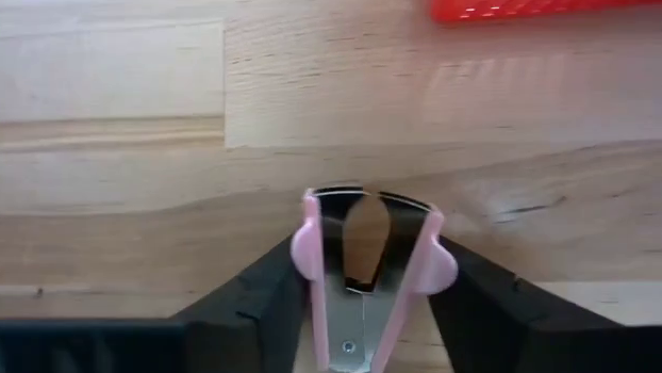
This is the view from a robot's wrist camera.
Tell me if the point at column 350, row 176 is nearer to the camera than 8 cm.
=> No
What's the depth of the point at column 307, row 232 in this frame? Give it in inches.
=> It's about 3.3 in away.
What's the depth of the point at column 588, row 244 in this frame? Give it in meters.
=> Close to 0.096 m.
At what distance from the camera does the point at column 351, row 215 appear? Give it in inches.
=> The depth is 3.6 in.
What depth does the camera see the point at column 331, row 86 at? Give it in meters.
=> That's 0.103 m.
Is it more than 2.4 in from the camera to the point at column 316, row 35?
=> Yes
